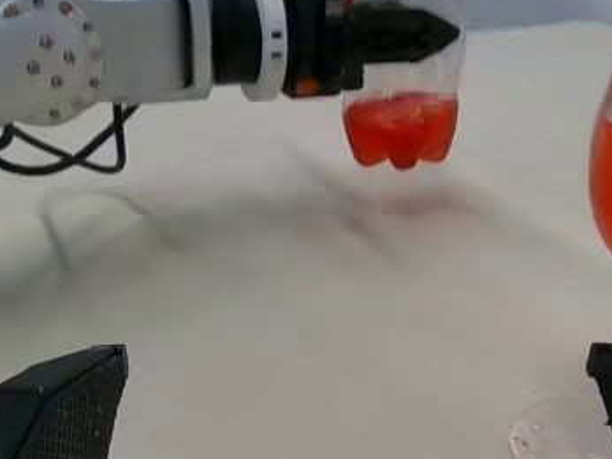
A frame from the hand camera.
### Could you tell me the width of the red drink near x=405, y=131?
6.3 cm wide.

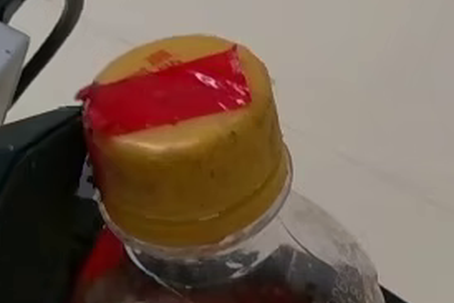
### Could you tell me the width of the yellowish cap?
2.6 cm wide.

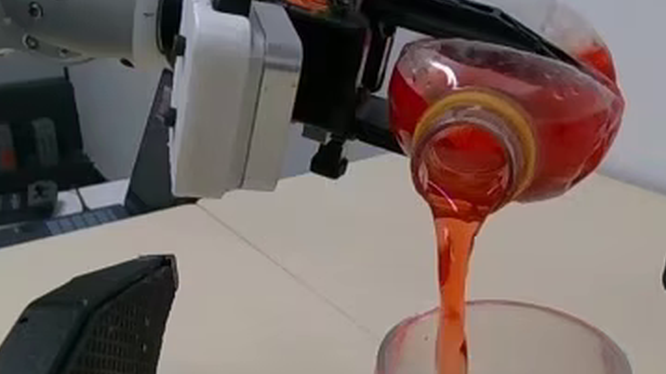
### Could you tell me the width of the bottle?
4.1 cm wide.

